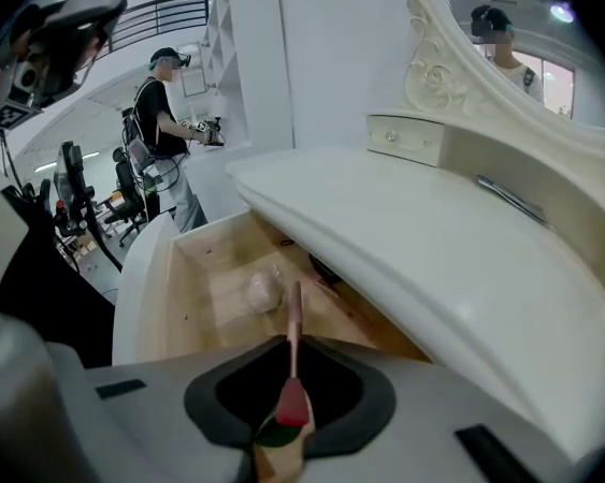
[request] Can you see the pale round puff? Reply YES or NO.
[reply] YES
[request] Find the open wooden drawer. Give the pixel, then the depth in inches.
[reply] x=197, y=299, 8.2 inches
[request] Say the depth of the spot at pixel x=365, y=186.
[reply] 6.1 inches
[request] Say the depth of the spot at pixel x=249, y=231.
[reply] 10.7 inches
